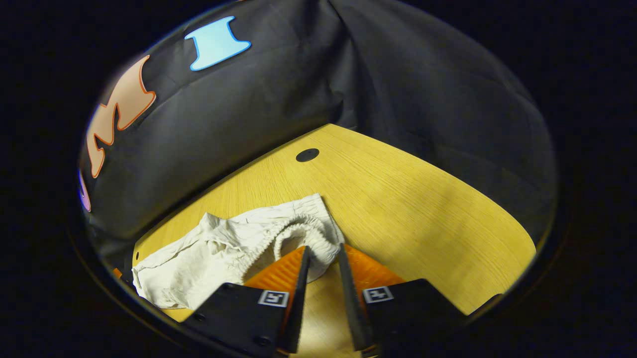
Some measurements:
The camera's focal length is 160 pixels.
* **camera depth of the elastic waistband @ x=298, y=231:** 14.3 centimeters
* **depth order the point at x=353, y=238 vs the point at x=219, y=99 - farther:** the point at x=219, y=99
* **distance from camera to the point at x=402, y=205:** 19.1 centimeters
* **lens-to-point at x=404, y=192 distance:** 20.7 centimeters
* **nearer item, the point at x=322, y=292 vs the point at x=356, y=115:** the point at x=322, y=292
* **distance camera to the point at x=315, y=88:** 38.0 centimeters
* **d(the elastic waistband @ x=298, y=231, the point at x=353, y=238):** 7.2 centimeters
